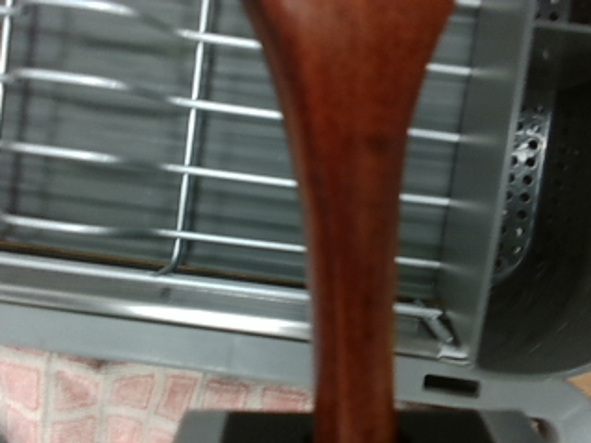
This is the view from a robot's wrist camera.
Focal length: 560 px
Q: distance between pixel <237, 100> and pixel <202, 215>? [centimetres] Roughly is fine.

6 centimetres

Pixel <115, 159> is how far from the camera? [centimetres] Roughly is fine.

24 centimetres

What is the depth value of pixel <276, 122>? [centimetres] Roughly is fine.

28 centimetres

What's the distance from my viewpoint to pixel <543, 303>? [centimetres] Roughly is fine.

22 centimetres

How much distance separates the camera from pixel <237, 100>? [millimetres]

282 millimetres

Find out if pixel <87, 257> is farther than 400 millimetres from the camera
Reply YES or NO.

NO

